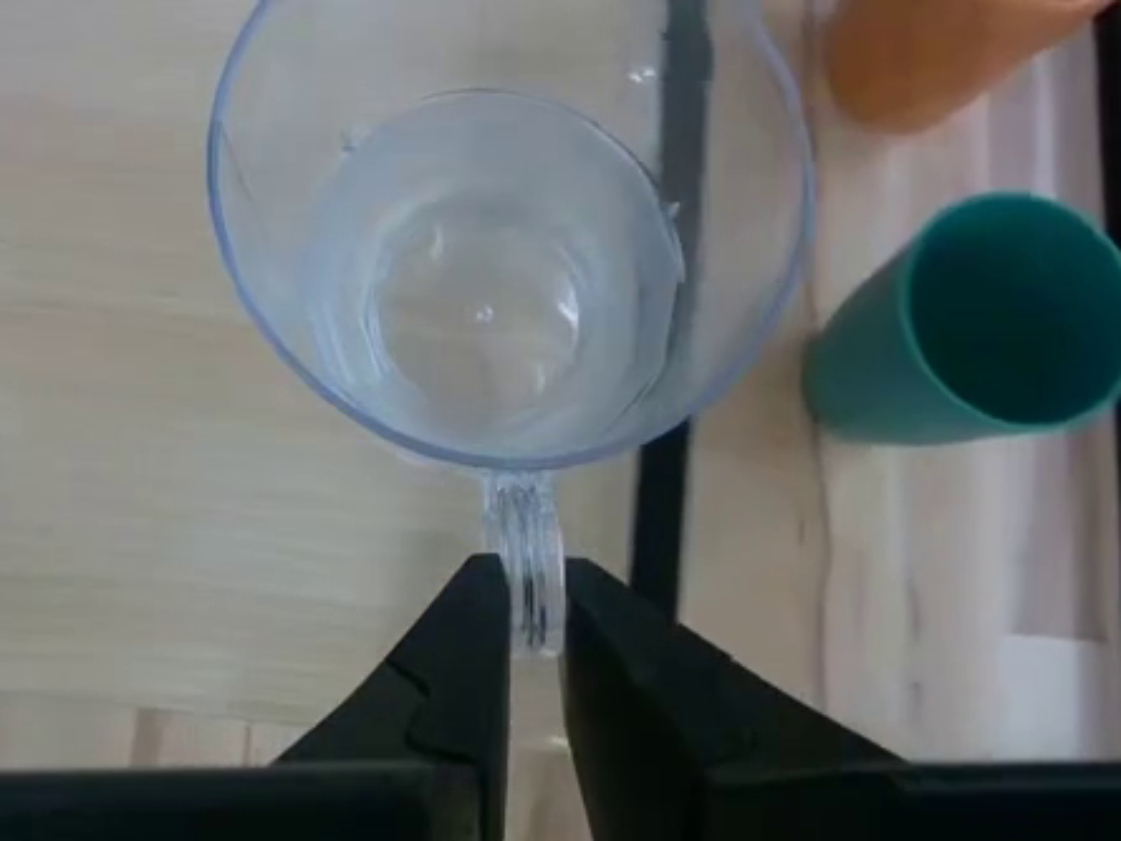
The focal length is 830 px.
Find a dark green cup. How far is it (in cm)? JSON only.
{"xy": [978, 344], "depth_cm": 31.9}
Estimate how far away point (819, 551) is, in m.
0.344
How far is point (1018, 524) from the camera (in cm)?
34.8
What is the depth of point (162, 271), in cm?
35.3
